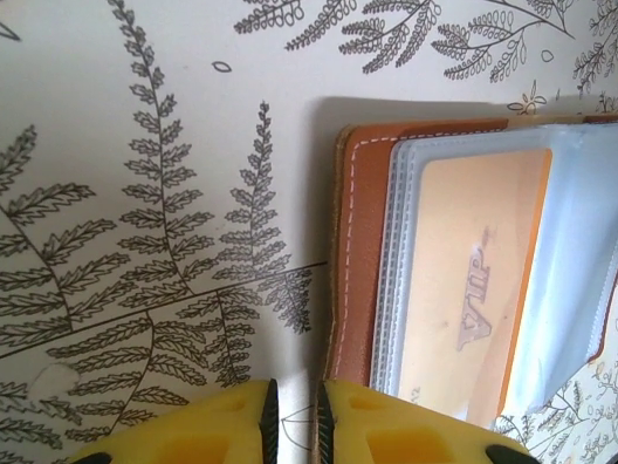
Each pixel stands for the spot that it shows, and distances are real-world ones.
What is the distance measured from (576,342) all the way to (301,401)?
132 mm

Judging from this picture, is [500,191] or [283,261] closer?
[283,261]

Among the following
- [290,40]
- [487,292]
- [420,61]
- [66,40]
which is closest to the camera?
[66,40]

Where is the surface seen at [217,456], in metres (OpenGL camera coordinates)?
(-0.014, -0.035, -0.070)

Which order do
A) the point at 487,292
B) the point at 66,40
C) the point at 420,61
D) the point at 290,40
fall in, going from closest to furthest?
the point at 66,40, the point at 290,40, the point at 420,61, the point at 487,292

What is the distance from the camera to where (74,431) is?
0.074 m

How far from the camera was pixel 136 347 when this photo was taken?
7.8 centimetres

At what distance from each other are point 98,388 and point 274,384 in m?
0.032

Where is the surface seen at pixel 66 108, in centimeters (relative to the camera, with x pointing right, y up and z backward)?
(-3.4, 1.7, -6.2)

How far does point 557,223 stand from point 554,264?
1.5 centimetres

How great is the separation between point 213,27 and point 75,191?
0.033 meters

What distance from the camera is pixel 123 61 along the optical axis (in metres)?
0.065

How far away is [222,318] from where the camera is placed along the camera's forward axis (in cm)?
8.7

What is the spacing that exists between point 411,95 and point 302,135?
31mm

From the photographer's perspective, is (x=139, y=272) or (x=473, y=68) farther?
(x=473, y=68)

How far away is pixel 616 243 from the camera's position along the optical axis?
17.7cm

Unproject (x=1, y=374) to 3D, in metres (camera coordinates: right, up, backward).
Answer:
(-0.046, -0.021, -0.065)

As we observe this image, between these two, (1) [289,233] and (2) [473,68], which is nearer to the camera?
(1) [289,233]

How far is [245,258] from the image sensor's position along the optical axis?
86mm

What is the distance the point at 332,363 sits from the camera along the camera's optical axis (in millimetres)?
99

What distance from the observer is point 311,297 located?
100 mm

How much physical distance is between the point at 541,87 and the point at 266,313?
4.08 inches

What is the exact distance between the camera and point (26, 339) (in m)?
0.066
